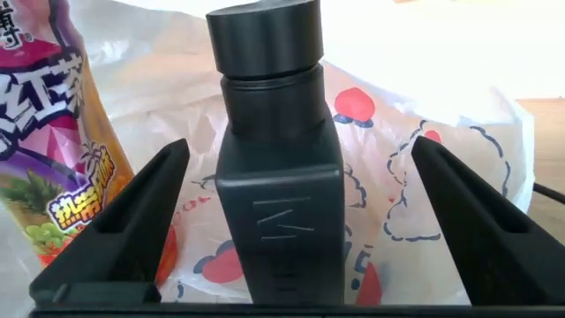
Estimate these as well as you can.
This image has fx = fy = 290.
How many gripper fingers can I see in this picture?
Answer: Two
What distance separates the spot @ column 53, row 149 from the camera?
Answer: The spot @ column 53, row 149 sits about 10.9 cm away.
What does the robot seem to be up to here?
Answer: It seems to be handling a dark bottle on or near a plastic bag.
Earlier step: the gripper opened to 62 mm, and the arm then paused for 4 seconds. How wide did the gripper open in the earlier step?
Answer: 62 mm
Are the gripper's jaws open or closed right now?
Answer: The gripper is open.
